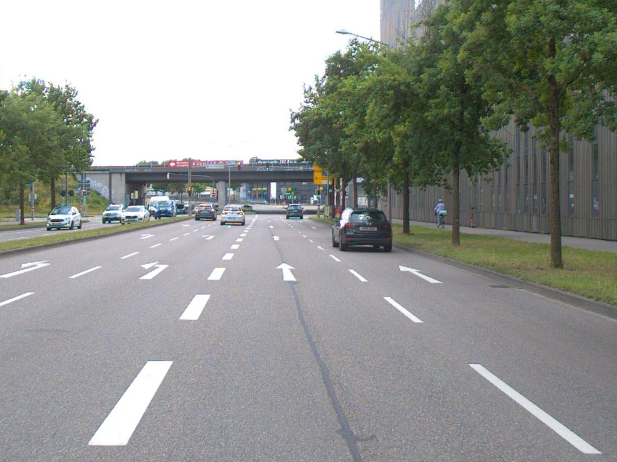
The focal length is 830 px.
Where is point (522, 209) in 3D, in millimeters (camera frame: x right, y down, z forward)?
(10972, -1077, 43058)

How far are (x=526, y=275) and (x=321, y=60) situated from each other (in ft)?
141

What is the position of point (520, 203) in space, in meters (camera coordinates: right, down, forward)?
(10.92, -1.38, 43.20)

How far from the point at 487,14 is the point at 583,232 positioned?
681 inches

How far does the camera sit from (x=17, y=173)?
60.7 metres

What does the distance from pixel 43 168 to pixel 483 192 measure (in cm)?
3928

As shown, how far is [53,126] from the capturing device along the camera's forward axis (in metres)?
66.1

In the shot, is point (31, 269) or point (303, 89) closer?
point (31, 269)

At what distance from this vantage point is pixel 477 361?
848 cm

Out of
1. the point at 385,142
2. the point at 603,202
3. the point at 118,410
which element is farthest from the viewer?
the point at 385,142

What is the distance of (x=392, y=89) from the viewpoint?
28480 millimetres

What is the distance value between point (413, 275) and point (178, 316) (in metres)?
8.32

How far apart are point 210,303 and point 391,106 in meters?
18.2

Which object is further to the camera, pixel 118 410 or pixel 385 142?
pixel 385 142

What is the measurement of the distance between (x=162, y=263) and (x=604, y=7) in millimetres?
11592

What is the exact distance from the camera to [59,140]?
67.6 meters

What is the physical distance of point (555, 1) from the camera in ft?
54.3

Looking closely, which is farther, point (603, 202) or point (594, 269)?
point (603, 202)

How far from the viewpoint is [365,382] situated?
24.3ft

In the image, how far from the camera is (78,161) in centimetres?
7427

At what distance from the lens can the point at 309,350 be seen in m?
8.85

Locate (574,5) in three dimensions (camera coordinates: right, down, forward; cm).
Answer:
(522, -421, 1634)

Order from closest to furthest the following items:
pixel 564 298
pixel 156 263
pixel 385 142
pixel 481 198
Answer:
1. pixel 564 298
2. pixel 156 263
3. pixel 385 142
4. pixel 481 198
